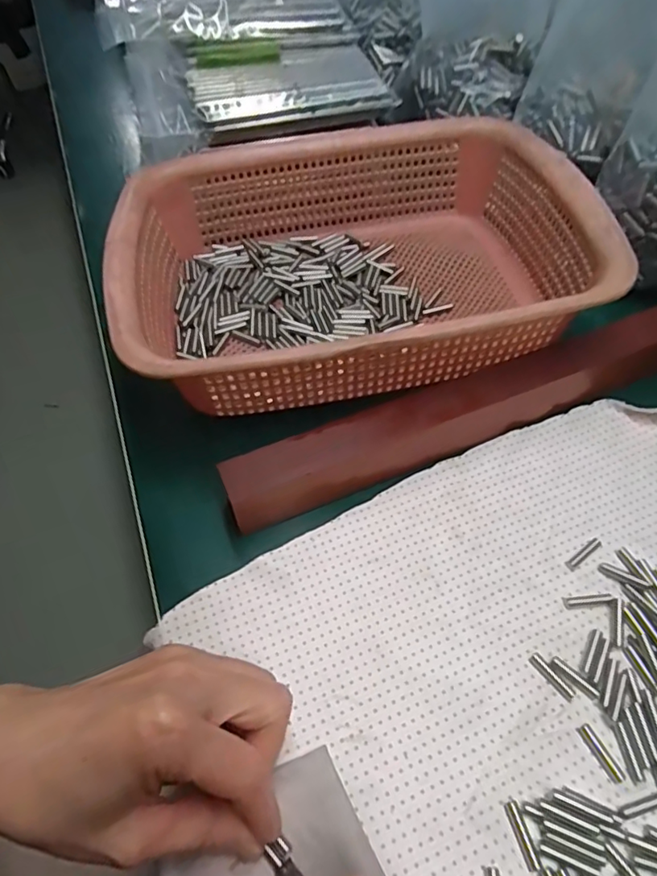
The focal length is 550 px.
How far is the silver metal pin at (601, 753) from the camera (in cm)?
23.2
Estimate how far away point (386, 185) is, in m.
0.332
